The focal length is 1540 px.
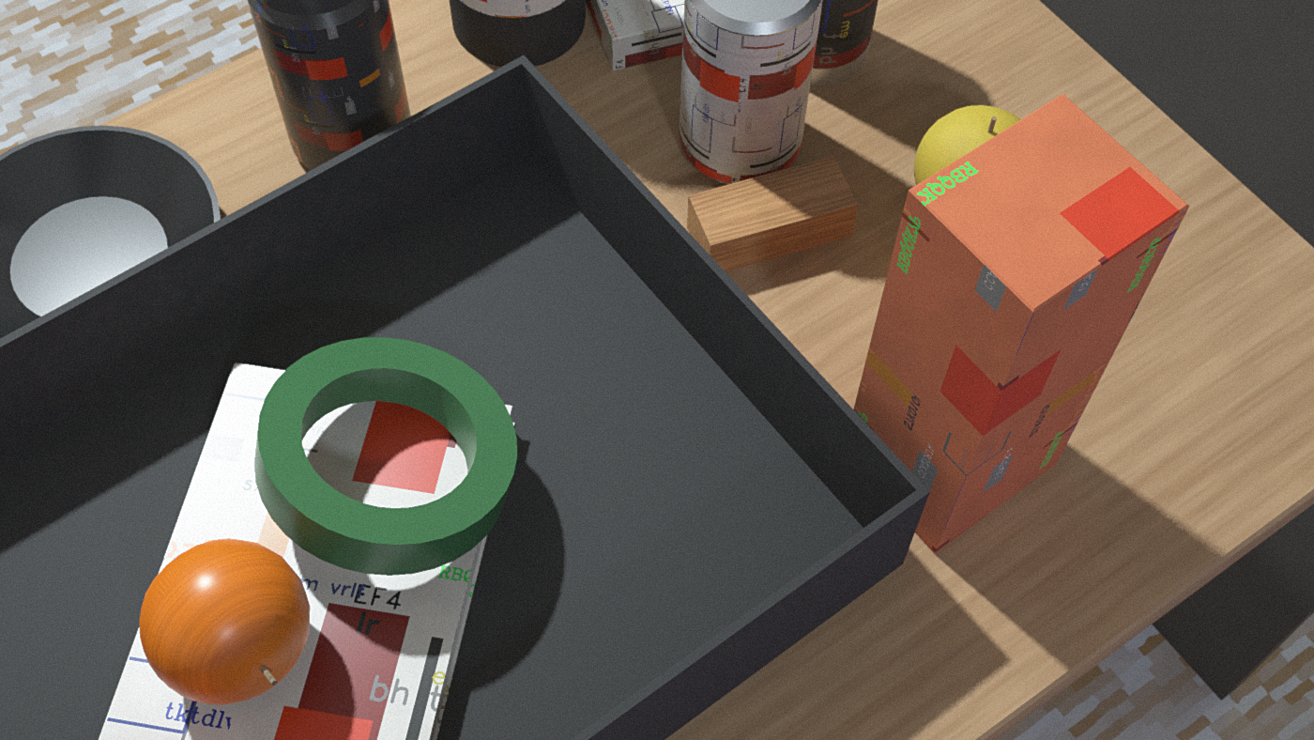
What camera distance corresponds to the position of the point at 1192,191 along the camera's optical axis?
32.28 inches

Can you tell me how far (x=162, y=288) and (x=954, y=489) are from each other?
1.219 ft

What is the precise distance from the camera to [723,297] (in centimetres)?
70.6

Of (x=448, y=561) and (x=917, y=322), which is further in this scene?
(x=448, y=561)

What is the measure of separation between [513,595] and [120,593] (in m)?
0.18

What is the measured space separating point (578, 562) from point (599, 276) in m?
0.16

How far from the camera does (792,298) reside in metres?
0.78

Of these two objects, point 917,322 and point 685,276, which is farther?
point 685,276

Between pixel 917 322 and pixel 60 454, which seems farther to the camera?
pixel 60 454

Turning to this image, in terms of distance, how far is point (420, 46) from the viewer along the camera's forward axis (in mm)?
865

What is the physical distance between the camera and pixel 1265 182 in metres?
1.03

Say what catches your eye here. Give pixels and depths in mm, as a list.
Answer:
- box (1009, 307): 545 mm

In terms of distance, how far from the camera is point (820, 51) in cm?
82.8

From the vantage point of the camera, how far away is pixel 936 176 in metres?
0.56

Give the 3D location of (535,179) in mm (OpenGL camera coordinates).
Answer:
(-64, 101, -814)

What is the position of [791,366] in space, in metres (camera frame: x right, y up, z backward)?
(0.060, 0.001, -0.683)

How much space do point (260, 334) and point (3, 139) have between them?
114.3 cm

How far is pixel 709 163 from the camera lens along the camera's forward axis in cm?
80.5
